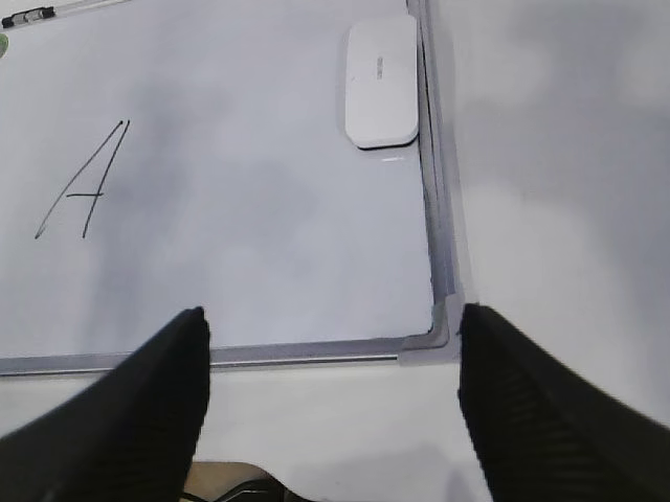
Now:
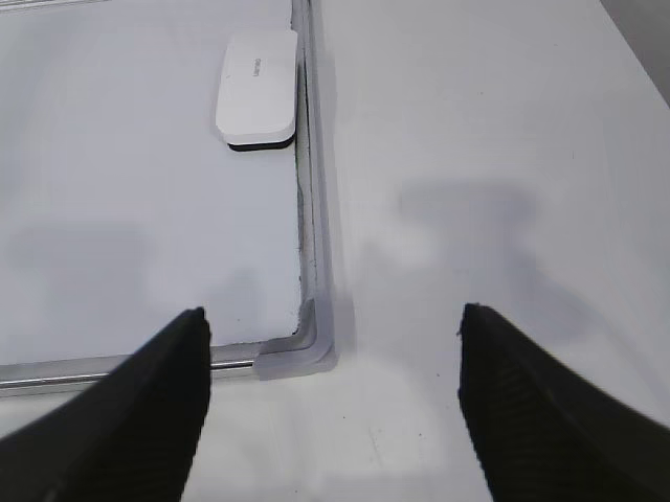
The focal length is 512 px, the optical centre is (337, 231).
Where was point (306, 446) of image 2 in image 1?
[444, 424]
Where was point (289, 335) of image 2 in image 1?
[425, 332]
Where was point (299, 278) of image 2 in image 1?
[431, 280]
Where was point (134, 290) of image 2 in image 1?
[294, 287]
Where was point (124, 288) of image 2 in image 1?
[285, 285]
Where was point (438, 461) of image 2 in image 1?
hidden
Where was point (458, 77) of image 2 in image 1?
[584, 51]
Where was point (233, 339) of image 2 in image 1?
[377, 334]
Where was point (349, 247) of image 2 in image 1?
[473, 247]
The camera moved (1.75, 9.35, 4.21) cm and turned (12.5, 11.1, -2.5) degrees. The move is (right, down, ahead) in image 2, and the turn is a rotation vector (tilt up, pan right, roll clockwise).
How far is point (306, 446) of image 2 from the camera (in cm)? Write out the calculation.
Match in image 1: (444, 424)
Lens distortion: small
Corrected for the turn = (444, 424) rotated by (-12.5, -11.1, 2.5) degrees = (338, 563)
Disparity in y = 563 - 446 = 117 px
Pixels from centre = 563 - 231 = 332 px
Depth = (focal length * move down - pixels from centre * move ahead) / disparity = (512 * 9.35 - 332 * 4.21) / 117 = (4787.2 - 1397.72) / 117 = 3389.48 / 117 = 29.0 cm
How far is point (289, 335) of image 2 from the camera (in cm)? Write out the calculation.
Match in image 1: (425, 332)
Lens distortion: small
Corrected for the turn = (425, 332) rotated by (-12.5, -11.1, 2.5) degrees = (320, 455)
Disparity in y = 455 - 335 = 120 px
Pixels from centre = 455 - 231 = 224 px
Depth = (focal length * move down - pixels from centre * move ahead) / disparity = (512 * 9.35 - 224 * 4.21) / 120 = (4787.2 - 943.04) / 120 = 3844.16 / 120 = 32.0 cm
